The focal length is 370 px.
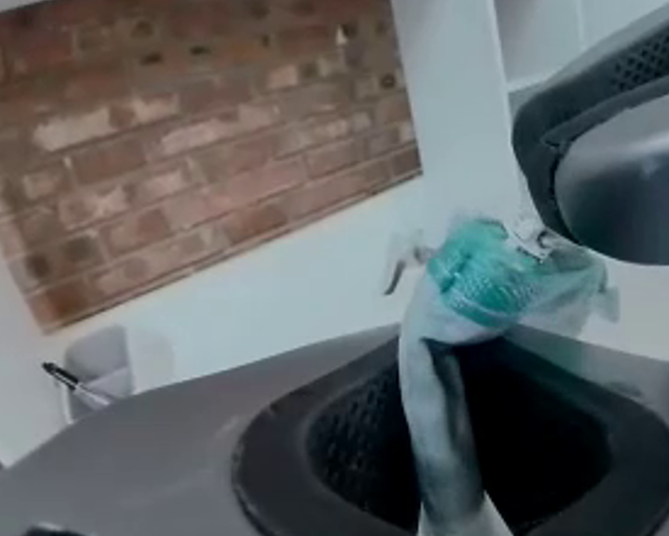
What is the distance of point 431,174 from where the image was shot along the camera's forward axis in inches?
26.57

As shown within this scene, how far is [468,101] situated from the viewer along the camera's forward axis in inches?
19.69

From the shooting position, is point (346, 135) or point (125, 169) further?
point (346, 135)

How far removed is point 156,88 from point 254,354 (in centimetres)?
41.0

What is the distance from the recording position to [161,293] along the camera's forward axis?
0.569 meters

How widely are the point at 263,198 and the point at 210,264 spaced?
146 mm

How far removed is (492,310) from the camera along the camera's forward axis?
0.287 feet

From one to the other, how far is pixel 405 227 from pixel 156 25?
55.2 centimetres

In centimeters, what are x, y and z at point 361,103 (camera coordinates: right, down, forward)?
(4.3, -31.9, 68.1)

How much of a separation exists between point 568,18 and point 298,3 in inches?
20.36

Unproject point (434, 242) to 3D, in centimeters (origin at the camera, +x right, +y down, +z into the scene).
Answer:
(17.0, -3.9, 63.1)

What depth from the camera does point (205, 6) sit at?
1.637 feet

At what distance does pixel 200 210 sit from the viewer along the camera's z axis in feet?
2.065

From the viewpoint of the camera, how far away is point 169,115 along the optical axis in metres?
0.550

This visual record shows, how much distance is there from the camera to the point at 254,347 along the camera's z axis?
0.534m

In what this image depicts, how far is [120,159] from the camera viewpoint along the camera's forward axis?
544 mm

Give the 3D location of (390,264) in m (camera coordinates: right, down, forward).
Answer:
(0.088, -0.004, 0.600)

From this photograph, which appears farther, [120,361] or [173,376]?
[173,376]

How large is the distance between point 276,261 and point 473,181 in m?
0.352

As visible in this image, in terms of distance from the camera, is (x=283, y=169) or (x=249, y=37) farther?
(x=283, y=169)

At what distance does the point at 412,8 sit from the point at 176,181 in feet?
1.588
